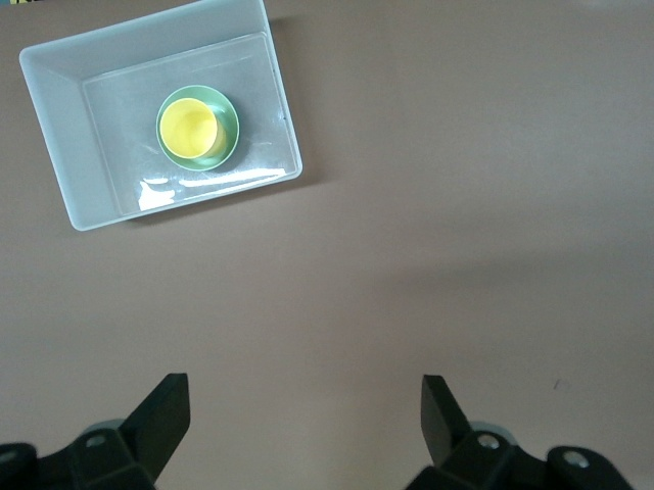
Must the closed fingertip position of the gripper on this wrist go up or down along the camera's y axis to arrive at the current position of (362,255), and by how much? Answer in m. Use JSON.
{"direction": "up", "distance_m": 0.052}

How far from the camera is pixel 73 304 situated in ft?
2.093

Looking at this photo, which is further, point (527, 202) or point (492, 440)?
point (527, 202)

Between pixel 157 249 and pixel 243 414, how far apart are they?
0.305m

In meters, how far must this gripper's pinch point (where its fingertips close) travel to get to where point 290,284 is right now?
0.467

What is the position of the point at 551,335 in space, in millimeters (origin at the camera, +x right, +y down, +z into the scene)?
(354, 138, 630)

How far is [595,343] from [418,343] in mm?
284

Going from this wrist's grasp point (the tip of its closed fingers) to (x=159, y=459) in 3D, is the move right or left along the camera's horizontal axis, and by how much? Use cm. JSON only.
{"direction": "left", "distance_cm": 4.4}

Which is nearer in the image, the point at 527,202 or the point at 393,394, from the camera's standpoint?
the point at 527,202

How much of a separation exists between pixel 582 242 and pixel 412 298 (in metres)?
0.279

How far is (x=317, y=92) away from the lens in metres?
0.594

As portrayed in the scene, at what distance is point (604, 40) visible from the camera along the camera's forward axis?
0.577 meters

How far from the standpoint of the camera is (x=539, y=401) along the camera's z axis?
0.643 m

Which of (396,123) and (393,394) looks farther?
(393,394)

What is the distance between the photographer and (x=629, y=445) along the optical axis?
2.133 ft

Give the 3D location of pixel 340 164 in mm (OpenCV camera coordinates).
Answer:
(16, -129, 605)

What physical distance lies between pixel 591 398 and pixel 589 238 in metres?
0.264

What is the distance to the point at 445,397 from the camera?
0.129 meters

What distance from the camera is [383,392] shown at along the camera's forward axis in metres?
0.646

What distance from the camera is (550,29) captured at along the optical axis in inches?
22.71

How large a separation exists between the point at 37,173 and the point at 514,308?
782 millimetres

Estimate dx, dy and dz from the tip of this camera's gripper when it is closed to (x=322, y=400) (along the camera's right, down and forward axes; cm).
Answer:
(-0.3, 18.7, 48.5)

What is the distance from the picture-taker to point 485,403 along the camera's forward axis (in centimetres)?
64.5

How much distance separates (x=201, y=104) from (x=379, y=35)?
0.281 metres

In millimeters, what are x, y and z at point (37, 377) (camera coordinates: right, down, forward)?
(-488, 213, 653)
